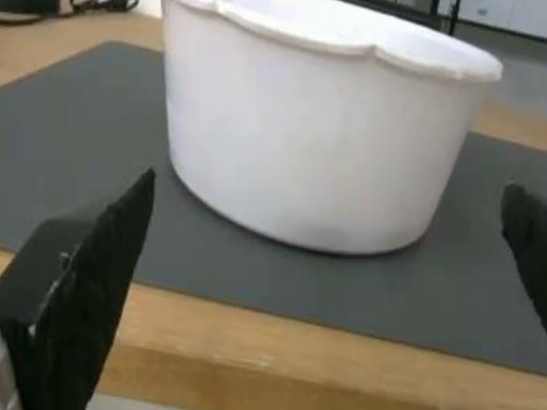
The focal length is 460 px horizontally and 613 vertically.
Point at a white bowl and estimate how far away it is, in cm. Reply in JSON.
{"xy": [321, 114], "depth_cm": 22.4}
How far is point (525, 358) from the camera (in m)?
0.236
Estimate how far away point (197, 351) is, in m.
0.204
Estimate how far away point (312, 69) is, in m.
0.214
